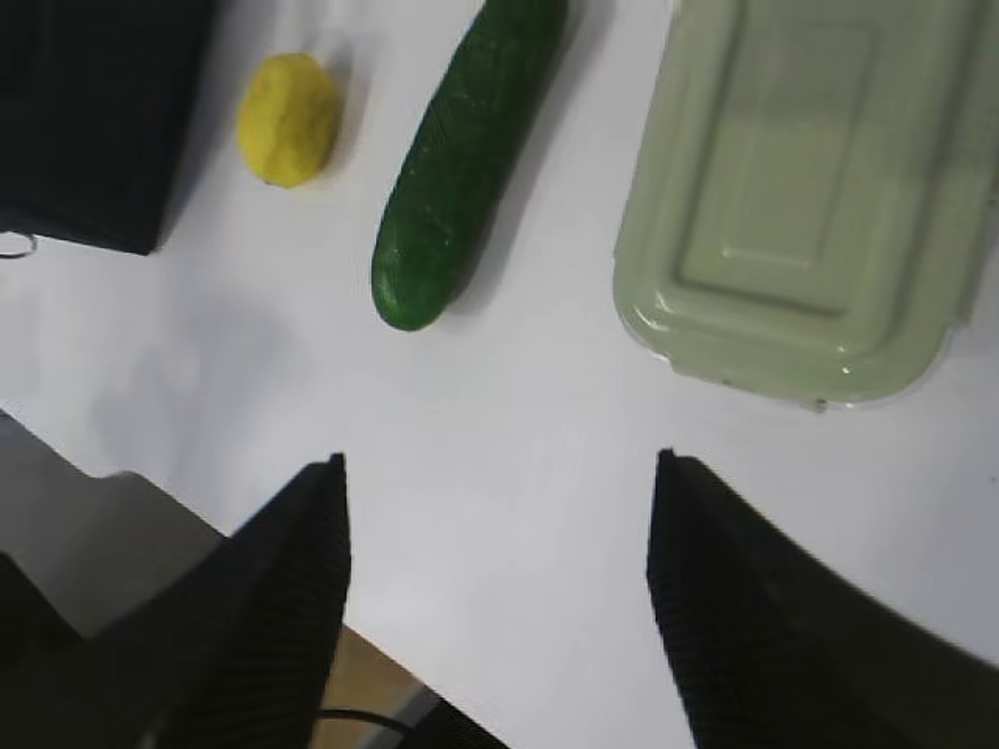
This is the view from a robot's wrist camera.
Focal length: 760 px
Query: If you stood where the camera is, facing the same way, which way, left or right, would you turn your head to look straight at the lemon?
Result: left
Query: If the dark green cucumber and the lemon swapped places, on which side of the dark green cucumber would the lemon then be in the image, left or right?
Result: right
